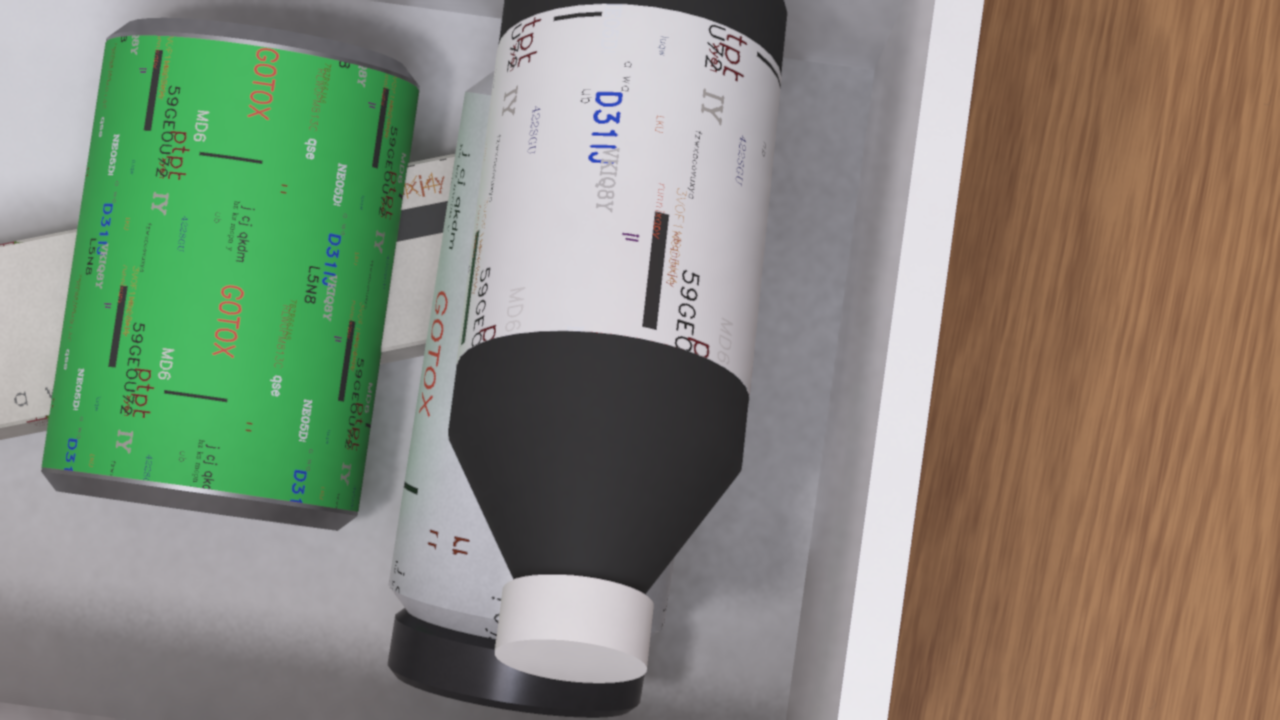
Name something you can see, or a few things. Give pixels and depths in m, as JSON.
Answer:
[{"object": "bottle", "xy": [612, 307], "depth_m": 0.682}]

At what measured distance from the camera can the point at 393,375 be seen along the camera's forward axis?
0.86 metres

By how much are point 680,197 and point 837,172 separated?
0.17 meters

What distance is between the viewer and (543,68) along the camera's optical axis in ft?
2.32

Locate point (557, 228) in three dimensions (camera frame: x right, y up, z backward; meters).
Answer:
(-0.016, 0.026, -0.690)

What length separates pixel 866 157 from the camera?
840 millimetres

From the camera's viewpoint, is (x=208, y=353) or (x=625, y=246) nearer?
(x=625, y=246)

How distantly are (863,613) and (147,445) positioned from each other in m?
0.21

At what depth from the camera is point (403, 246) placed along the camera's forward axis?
82.2cm

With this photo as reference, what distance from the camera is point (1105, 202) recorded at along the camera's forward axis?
863 mm

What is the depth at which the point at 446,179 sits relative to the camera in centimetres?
82.3

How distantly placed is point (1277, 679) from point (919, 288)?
255 mm

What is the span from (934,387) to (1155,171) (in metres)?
0.08

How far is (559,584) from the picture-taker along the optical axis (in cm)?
67.8

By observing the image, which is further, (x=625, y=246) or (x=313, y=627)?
(x=313, y=627)

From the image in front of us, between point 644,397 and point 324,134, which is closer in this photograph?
point 644,397

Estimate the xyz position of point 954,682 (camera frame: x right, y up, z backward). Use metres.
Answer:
(0.077, -0.079, -0.856)

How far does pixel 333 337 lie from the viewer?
79.7 centimetres
